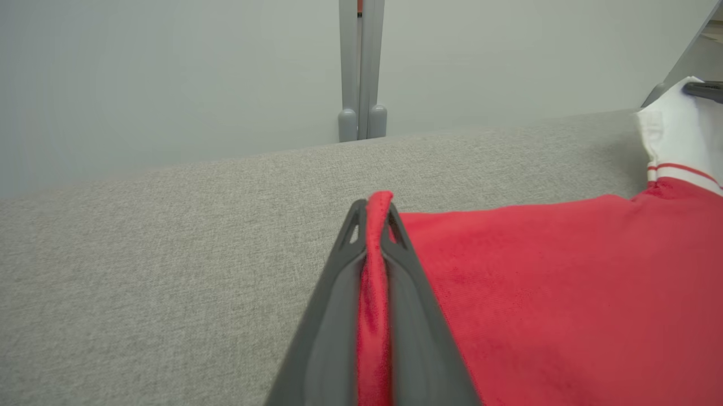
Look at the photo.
measured depth of the grey post near x=366, y=68:
0.537 meters
measured depth of the point at x=512, y=193:
0.208 meters
measured depth of the point at x=483, y=92:
0.642 meters
measured depth of the point at x=604, y=133:
0.294 meters
measured depth of the point at x=288, y=81:
0.510 meters
